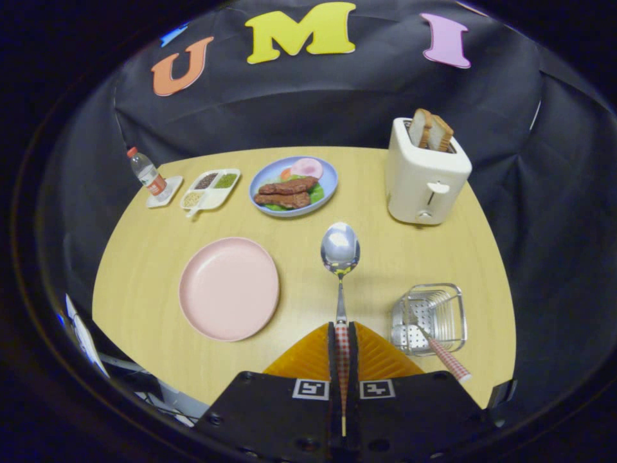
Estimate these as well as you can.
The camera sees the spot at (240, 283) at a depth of 13.5 inches.
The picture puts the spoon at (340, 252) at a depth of 7.4 inches.
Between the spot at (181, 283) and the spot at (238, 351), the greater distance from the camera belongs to the spot at (181, 283).
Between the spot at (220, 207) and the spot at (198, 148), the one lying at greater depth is the spot at (198, 148).
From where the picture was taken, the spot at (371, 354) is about 3.5 inches away.
